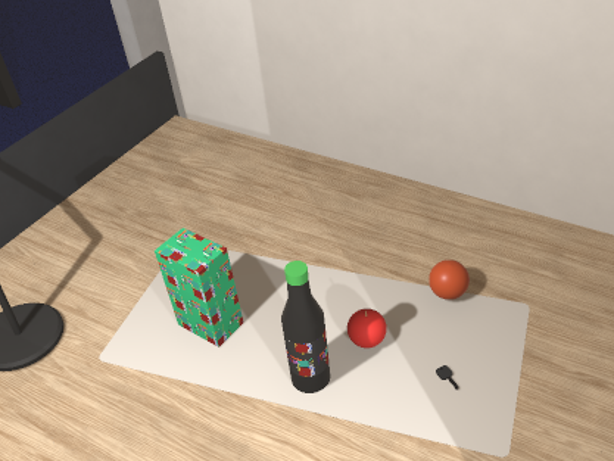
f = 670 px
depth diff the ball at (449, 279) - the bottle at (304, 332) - 0.163 m
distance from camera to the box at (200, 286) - 0.991 m
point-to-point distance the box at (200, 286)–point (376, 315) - 0.270 m
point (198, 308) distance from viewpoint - 1.042 m
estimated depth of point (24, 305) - 1.169 m
